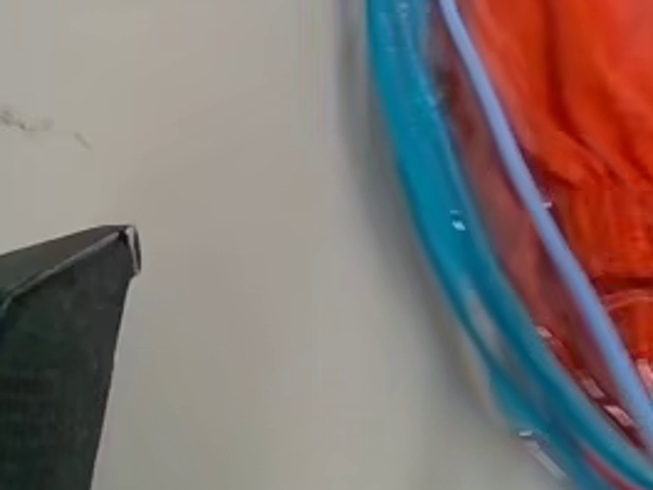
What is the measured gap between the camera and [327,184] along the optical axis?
25.2cm

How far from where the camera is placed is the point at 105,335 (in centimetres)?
9.5

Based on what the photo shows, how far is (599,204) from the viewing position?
22.5cm

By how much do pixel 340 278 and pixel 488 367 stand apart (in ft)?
0.136

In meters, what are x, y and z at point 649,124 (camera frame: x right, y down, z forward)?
(0.077, -0.029, 0.226)

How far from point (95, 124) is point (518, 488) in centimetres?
14.4

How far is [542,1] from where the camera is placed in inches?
9.92

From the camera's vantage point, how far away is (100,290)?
9.4cm

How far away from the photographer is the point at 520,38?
251mm

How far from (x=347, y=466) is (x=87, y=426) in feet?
0.423

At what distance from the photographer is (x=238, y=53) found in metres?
0.278

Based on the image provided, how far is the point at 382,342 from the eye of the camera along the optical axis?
0.749 feet

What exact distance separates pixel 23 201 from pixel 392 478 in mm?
116

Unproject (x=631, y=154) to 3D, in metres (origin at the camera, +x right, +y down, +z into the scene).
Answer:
(0.073, -0.021, 0.227)

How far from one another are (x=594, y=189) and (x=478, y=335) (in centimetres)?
4.4

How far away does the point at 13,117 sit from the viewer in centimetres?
26.8

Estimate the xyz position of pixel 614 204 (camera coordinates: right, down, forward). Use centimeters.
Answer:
(6.7, -0.9, 22.4)
